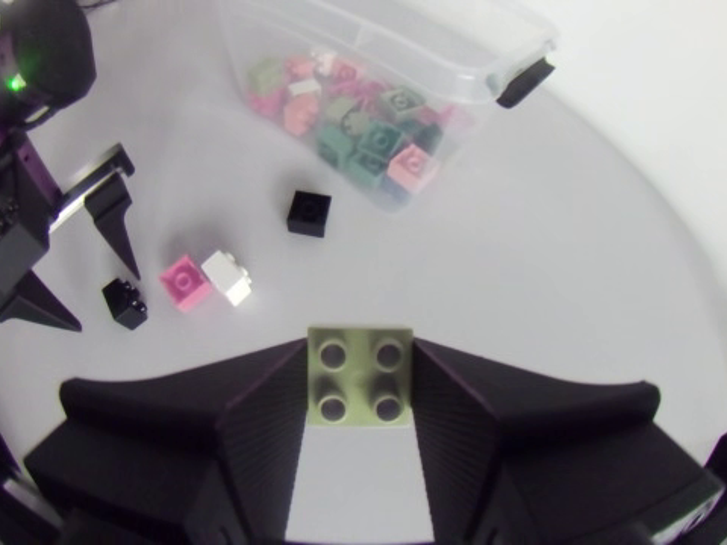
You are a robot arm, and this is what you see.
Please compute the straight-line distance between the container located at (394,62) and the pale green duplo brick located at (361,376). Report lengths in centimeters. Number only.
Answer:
14.7
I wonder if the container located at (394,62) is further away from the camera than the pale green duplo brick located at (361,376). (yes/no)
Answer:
Yes.
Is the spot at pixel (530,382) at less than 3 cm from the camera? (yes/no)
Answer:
No.
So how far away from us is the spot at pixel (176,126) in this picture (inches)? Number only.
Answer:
12.9
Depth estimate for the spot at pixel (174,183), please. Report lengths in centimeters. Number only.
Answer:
29.8
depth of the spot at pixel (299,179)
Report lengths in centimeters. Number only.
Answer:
31.6
